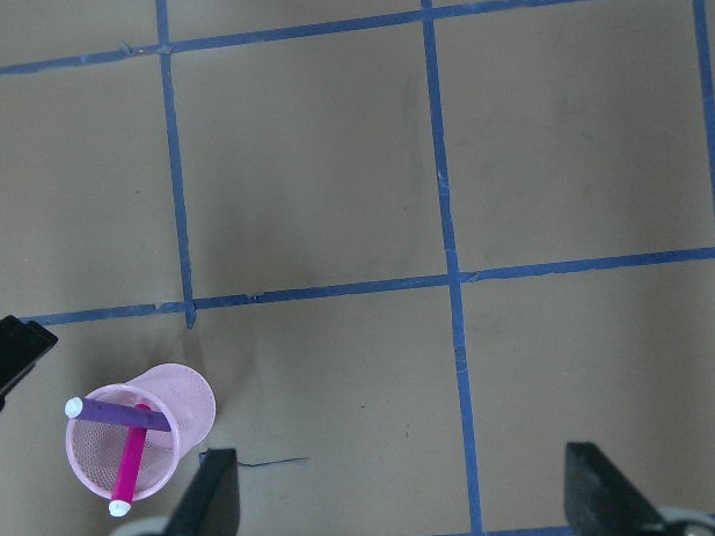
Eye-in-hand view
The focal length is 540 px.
**How far is the point at x=238, y=4 from me, looking through this camera? Answer in a sentence.**
The camera is 49.4 centimetres from the point at x=238, y=4.

**I'd like the distance from the camera to the point at x=650, y=138. Tell me briefly.**
Close to 47.5 centimetres.

**From where the camera sits, does the point at x=84, y=460 lie nearer than the point at x=63, y=101?**
Yes.

